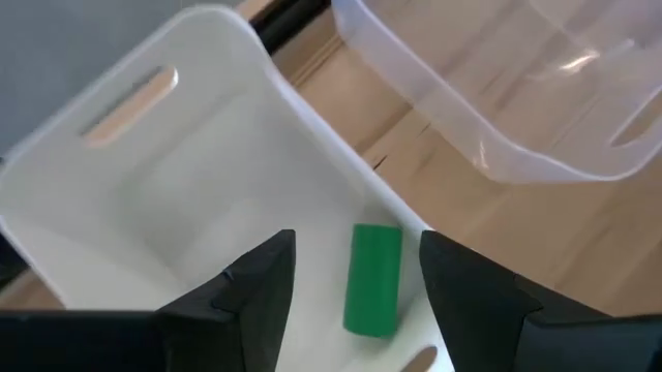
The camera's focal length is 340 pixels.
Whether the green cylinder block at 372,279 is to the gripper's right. Yes
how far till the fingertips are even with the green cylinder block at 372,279 About 7.0 cm
